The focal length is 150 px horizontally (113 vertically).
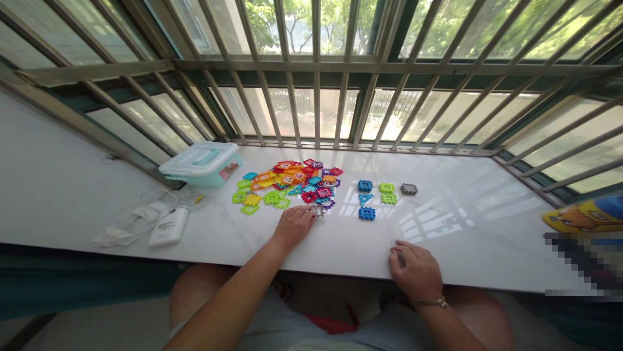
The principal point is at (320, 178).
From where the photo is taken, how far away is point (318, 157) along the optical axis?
0.873m

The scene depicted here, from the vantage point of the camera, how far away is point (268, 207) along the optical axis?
0.526m

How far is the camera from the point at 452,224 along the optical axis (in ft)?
3.490

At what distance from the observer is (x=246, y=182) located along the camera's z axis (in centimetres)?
62.0

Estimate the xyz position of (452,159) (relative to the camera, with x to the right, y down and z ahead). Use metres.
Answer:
(0.688, -0.129, 0.787)

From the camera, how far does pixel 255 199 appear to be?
546 millimetres

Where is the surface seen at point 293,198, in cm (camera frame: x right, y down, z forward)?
(-10.2, 10.2, 55.6)

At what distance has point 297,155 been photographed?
86.8 centimetres

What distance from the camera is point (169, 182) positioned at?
0.588m

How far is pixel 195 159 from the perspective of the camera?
563 mm

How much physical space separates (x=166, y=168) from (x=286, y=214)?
0.466m

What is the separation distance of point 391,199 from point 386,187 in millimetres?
66

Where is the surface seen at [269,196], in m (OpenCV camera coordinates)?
(-0.189, 0.089, 0.556)

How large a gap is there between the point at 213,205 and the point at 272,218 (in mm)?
236

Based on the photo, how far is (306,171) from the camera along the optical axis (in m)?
0.650

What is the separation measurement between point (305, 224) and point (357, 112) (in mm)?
655
